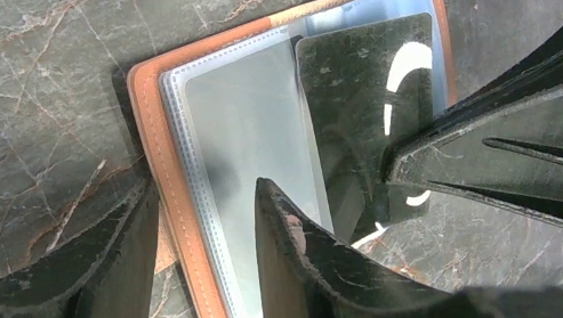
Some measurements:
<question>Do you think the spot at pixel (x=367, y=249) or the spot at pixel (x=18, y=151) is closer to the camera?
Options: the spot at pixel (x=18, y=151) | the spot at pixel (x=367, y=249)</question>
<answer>the spot at pixel (x=18, y=151)</answer>
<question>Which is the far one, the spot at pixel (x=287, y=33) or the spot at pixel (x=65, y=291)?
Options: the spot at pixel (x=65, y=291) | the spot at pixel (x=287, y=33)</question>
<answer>the spot at pixel (x=287, y=33)</answer>
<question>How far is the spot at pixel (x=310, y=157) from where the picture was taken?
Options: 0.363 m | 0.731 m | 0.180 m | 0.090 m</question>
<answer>0.180 m</answer>
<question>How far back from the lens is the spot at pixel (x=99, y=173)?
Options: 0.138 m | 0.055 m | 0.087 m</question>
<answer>0.138 m</answer>
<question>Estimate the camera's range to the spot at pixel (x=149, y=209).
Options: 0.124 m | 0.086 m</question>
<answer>0.124 m</answer>
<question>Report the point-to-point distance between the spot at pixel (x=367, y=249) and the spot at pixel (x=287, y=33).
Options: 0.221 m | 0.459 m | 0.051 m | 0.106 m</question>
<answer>0.106 m</answer>
